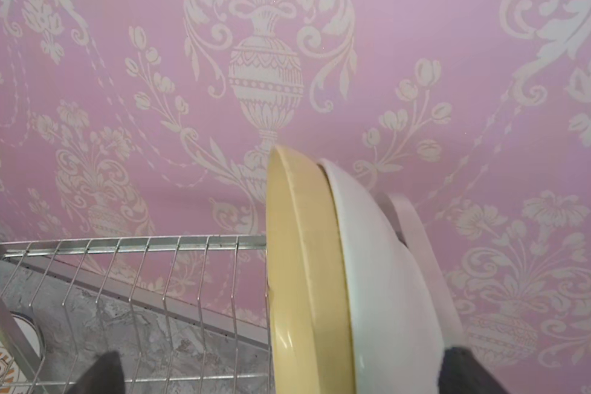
Input: For the fingers to point straight at the yellow plate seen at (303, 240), how much horizontal and vertical travel is needed? I need it in inches. Use signs: + is right and up.
Output: [0.3, 0.1]
Input: The yellow plate — how far ahead of the fingertips along the approach axis? I need it in inches.
Output: 1.7
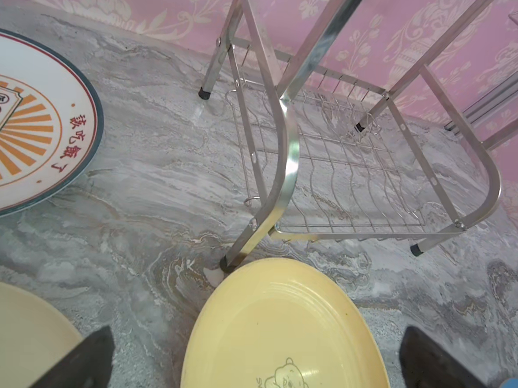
Input: For the fingers to point straight at the cream plate seen at (284, 376), how much horizontal and vertical travel is needed? I need it in inches. Use signs: + is right and up.
Output: [1.0, -7.3]
Input: The dish rack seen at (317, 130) — how far ahead of the fingertips along the approach axis? I need it in inches.
Output: 16.5
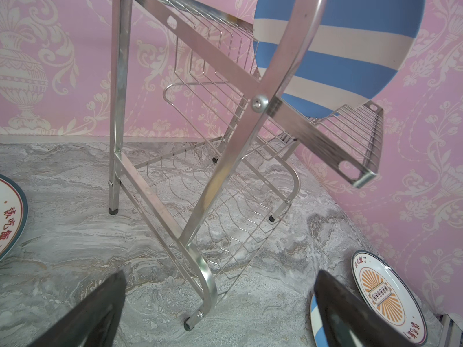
Input: The dish rack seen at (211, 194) — how far ahead of the fingertips along the approach axis? I need it in inches.
Output: 3.1
